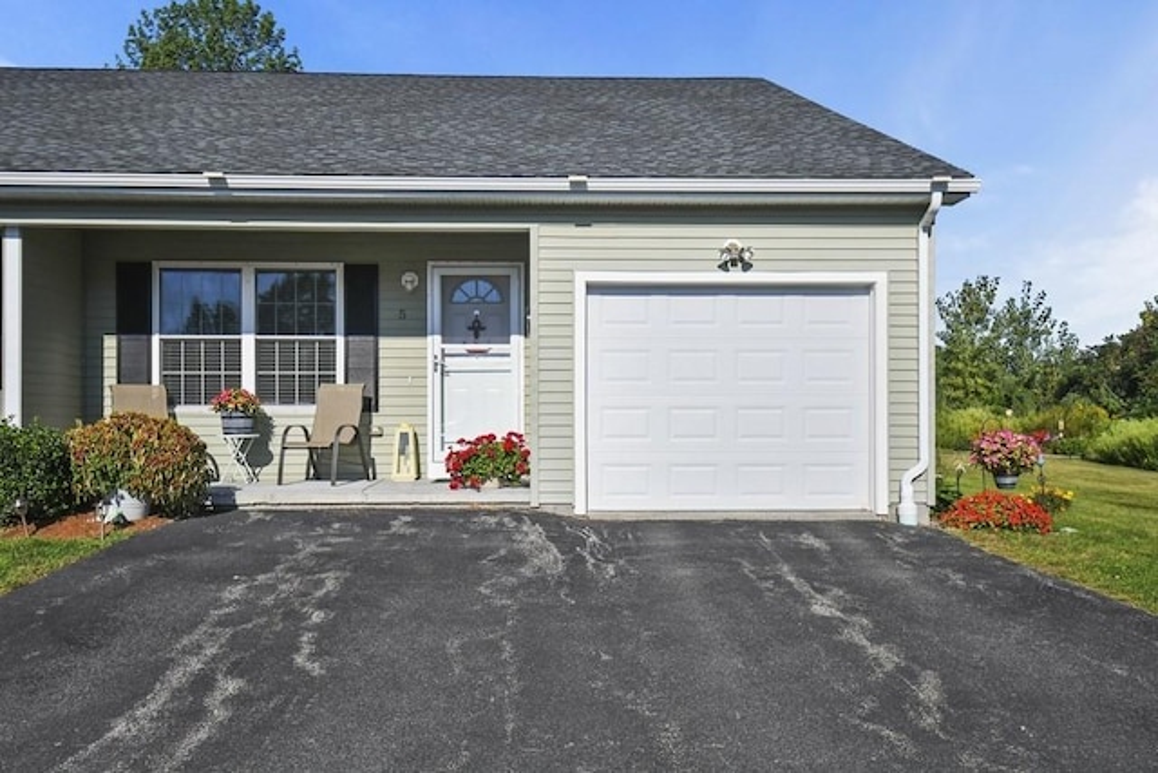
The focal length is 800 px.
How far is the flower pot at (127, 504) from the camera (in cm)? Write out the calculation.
Edges: (105, 508), (149, 508)
Physical size ~ 33.1 cm
Size in pixels = 149 - 105 = 44 px
Distance from the camera = focal length * physical size / size in pixels = 800 * 33.1 / 44 = 601.8 cm
